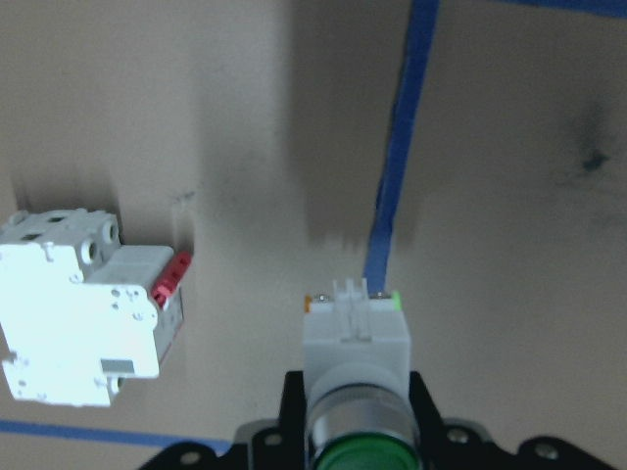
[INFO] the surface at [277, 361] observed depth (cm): 22.7
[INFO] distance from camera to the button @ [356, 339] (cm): 13.1
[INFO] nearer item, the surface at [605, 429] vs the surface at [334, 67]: surface at [334, 67]
